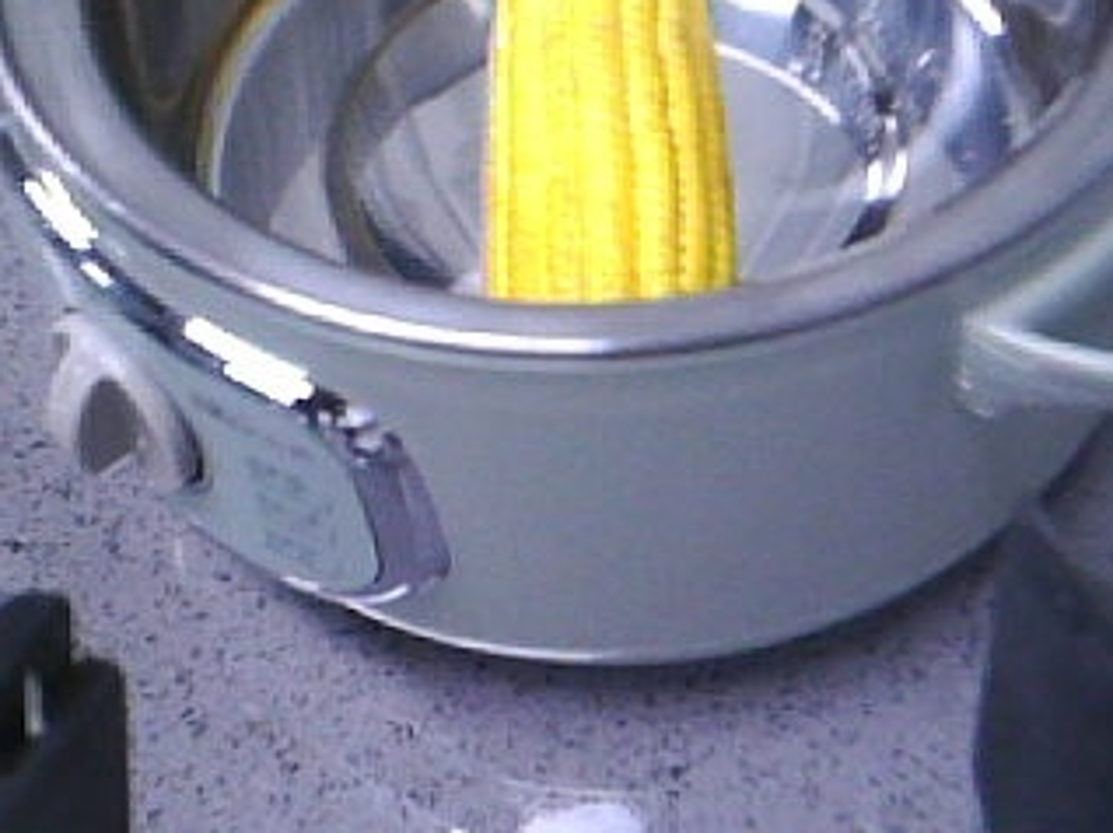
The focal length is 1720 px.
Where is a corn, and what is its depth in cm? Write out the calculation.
Location: (607, 124)
Endpoints: (495, 29), (708, 29)
Size in pixels = 708 - 495 = 213 px
Physical size: about 4.5 cm
Distance = focal length * physical size / size in pixels = 1720 * 4.5 / 213 = 36.3 cm
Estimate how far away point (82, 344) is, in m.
0.311
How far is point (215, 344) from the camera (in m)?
0.290
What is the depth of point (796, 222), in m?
0.388
